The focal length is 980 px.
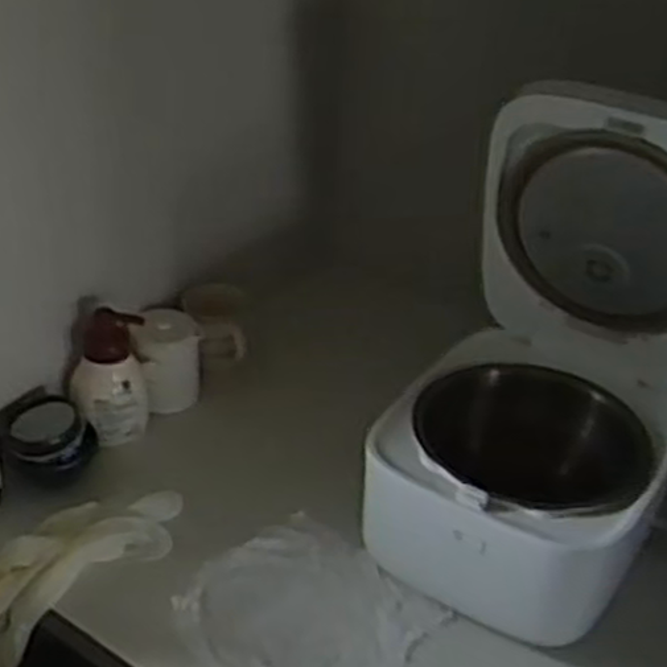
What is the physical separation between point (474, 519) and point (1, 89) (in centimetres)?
62.0

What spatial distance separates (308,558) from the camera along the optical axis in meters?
1.033

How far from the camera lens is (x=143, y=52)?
4.555 ft

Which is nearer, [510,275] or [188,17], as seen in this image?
[510,275]

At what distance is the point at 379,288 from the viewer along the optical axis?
135.1cm

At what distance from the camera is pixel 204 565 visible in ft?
3.247

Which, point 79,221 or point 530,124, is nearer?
point 530,124

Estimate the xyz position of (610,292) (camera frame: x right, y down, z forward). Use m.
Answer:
(0.282, -0.041, 1.015)

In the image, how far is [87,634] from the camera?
0.907 metres

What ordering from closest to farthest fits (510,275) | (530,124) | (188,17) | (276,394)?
(530,124) → (510,275) → (276,394) → (188,17)

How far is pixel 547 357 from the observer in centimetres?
110.6

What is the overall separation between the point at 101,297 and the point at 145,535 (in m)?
0.292

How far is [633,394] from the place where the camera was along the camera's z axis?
42.24 inches

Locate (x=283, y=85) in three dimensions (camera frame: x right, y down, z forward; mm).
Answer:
(-69, -339, 1359)

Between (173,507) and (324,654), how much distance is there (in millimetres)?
243

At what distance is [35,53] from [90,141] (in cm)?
12.0

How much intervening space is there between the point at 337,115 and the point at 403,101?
14.0 centimetres

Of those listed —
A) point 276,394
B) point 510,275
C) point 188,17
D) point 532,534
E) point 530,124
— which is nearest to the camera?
point 532,534

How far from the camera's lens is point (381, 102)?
4.160 feet

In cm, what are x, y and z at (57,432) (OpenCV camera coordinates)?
(-29.8, 10.7, 104.4)

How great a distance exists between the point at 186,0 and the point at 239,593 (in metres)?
0.816

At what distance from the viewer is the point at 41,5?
0.985 meters

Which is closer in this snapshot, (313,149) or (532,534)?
(532,534)
